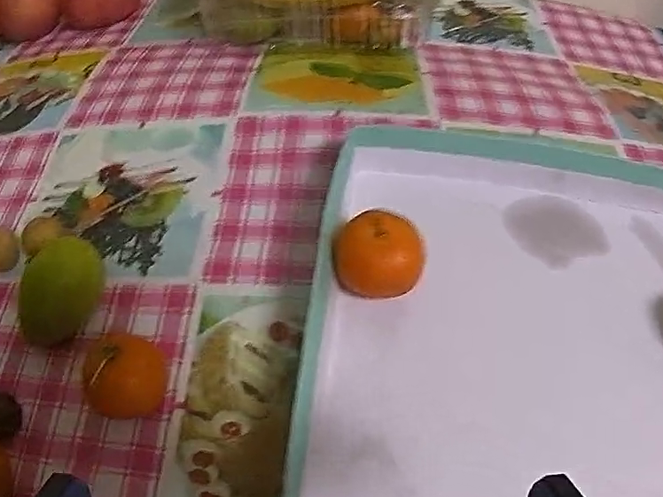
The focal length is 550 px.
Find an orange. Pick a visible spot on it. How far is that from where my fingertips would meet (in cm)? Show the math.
Where the fingertips would meet: pixel (309, 476), depth ≈ 12.9 cm
Orange: pixel (378, 252), depth ≈ 21.8 cm
Forward = object depth - fingertip depth = 21.8 - 12.9 = 8.9 cm
Right of the fingertips ≈ 2.9 cm
Down from the fingertips ≈ -6.7 cm
Total distance = √(forward² + right² + down²) = √(8.9² + 2.9² + (-6.7)²) = 11.5 cm
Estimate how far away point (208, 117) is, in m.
0.32
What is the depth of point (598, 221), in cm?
26.3
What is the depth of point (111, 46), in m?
0.40
